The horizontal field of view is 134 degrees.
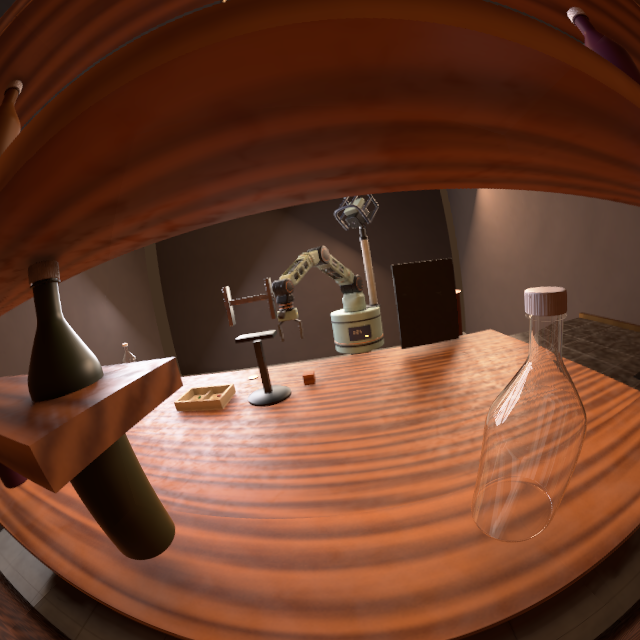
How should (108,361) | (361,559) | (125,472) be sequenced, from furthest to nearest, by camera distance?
(108,361) → (361,559) → (125,472)

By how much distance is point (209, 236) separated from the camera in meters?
4.434

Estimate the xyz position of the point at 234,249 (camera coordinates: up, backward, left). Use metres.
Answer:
(1.221, -4.463, 1.481)

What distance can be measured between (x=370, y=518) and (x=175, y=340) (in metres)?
5.320

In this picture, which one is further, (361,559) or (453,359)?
(453,359)

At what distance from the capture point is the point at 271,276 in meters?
4.521

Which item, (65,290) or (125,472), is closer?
(125,472)

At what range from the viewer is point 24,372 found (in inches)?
57.67

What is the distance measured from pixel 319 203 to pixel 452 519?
4.616m

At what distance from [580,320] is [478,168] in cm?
194.4

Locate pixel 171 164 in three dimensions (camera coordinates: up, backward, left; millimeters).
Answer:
(78, -107, 75)

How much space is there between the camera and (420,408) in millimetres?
814

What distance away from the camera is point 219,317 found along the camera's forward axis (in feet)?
15.298

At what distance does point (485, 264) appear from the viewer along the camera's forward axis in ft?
9.899

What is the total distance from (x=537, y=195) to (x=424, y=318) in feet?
6.160

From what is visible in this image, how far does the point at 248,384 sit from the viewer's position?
1.314m

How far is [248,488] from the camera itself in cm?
56.2

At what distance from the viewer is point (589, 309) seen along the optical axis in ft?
4.621

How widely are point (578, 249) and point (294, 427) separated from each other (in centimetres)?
240.6

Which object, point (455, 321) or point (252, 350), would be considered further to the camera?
point (252, 350)

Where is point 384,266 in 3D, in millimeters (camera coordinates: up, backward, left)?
(898, -4436, -1083)

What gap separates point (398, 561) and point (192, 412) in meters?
1.058

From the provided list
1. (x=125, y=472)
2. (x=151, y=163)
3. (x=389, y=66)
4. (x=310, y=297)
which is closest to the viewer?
(x=389, y=66)
